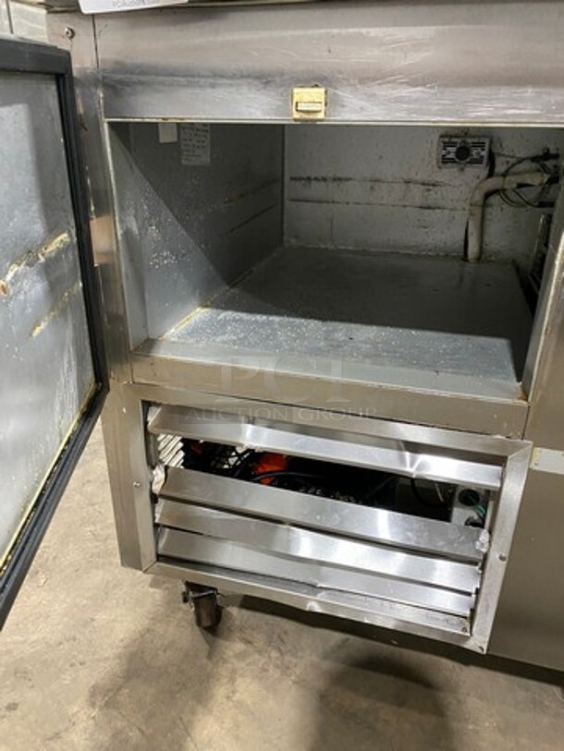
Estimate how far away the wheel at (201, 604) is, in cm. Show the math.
Endpoints: (201, 585), (201, 630)
Physical size: about 7.7 cm
Apparent size = 630 - 585 = 45 px
Focal length: about 560 px
Depth = focal length * physical size / apparent size = 560 * 7.7 / 45 = 95.8 cm
